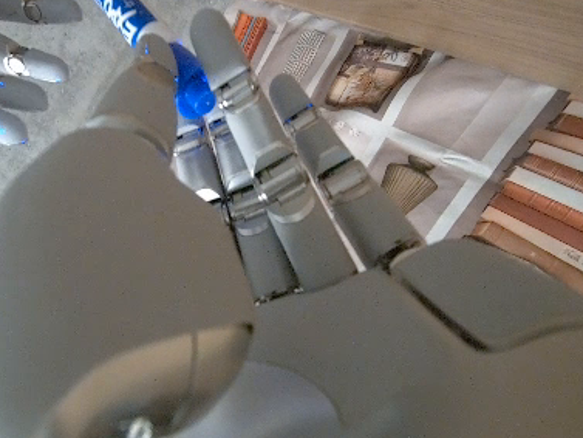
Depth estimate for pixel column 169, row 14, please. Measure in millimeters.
807
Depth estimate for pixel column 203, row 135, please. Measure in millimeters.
129
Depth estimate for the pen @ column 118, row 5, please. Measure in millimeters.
141
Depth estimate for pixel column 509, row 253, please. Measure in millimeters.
442
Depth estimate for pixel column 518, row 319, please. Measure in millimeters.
64
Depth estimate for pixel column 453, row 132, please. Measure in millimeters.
511
